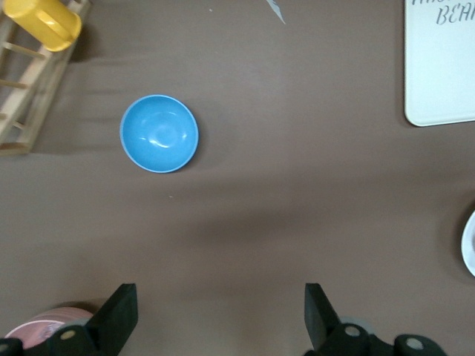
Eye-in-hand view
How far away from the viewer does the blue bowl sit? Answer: 21.1 inches.
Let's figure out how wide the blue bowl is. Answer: 5.4 inches.
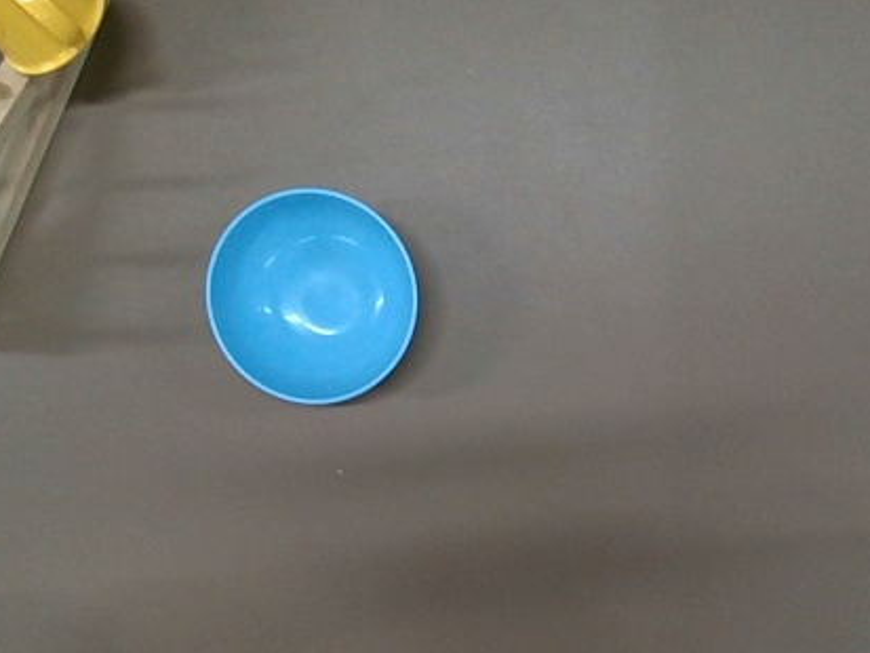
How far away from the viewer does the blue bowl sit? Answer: 21.8 inches.
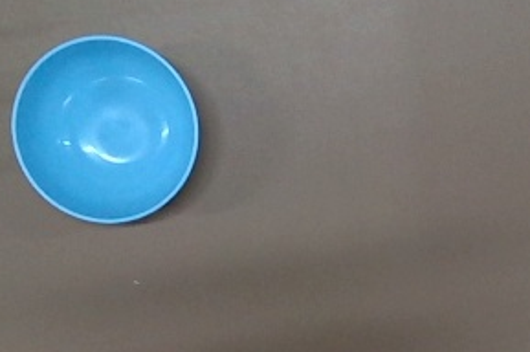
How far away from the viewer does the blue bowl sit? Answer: 21.7 inches.
